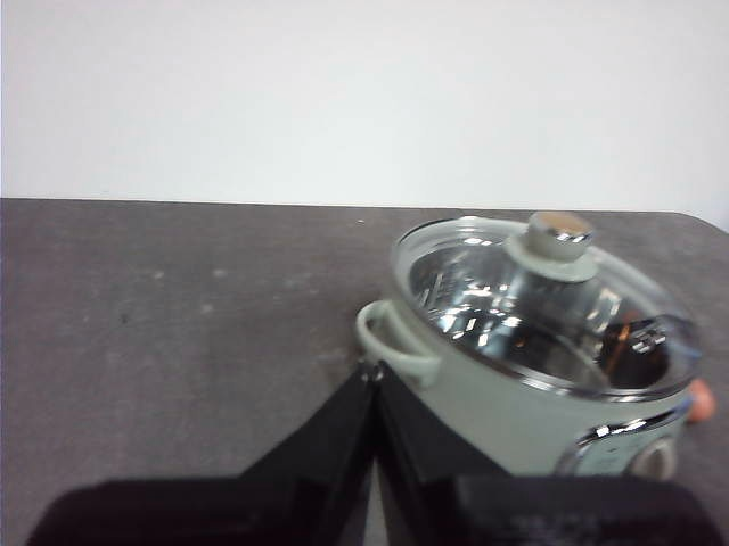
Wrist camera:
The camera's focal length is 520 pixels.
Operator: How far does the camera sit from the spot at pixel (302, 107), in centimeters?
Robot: 74.3 cm.
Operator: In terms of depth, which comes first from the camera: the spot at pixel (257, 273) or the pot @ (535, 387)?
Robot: The pot @ (535, 387).
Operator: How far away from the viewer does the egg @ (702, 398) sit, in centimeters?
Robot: 50.3 cm.
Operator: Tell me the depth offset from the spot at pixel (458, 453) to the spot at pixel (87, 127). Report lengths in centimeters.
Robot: 57.7 cm.
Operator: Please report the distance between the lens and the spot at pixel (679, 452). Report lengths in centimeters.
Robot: 47.5 cm.
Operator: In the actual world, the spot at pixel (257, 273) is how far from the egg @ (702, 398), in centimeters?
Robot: 48.4 cm.
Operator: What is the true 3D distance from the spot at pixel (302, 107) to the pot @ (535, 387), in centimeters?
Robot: 56.8 cm.
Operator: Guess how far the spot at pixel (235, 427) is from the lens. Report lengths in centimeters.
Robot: 41.2 cm.
